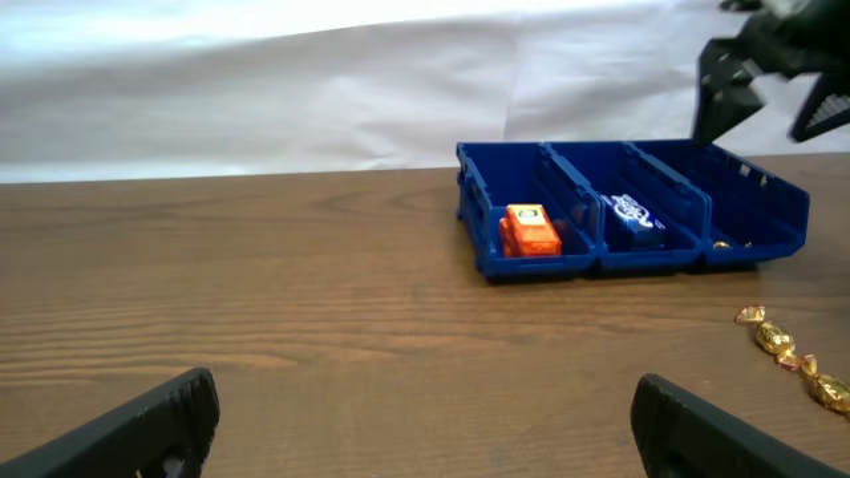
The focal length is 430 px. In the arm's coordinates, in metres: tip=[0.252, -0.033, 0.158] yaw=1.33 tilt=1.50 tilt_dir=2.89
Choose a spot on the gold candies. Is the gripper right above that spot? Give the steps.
Gold candies: pixel (793, 356)
Spot straight below the gripper: below the picture
Error right in the picture ≈ 0.275 m
Error up in the picture ≈ 0.181 m
Picture right, in the arm's axes = (cos(yaw), sin(yaw)) = (cos(1.33), sin(1.33)) = (0.238, 0.971)
Picture up, in the arm's axes = (-sin(yaw), cos(yaw)) = (-0.971, 0.238)
Move = error right · picture right + error up · picture up = 0.275 · (0.238, 0.971) + 0.181 · (-0.971, 0.238) = (-0.110, 0.310) m
Target = tip + move = (0.252, -0.033) + (-0.110, 0.310) = (0.142, 0.277) m
Distance to move = √((-0.110)² + 0.310²) = 0.329 m
Lined up (within 0.02 m)? 0.329 ≥ 0.02, so no
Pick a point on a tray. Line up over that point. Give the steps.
Tray: pixel (531, 259)
Spot straight below the gripper: below the picture
Error right in the picture ≈ 0.089 m
Error up in the picture ≈ 0.255 m
Picture right, in the arm's axes = (cos(yaw), sin(yaw)) = (cos(1.33), sin(1.33)) = (0.238, 0.971)
Picture up, in the arm's axes = (-sin(yaw), cos(yaw)) = (-0.971, 0.238)
Move = error right · picture right + error up · picture up = 0.089 · (0.238, 0.971) + 0.255 · (-0.971, 0.238) = (-0.226, 0.147) m
Target = tip + move = (0.252, -0.033) + (-0.226, 0.147) = (0.026, 0.114) m
Distance to move = √((-0.226)² + 0.147²) = 0.270 m
Lined up already (within 0.02 m)? 0.270 ≥ 0.02, so no
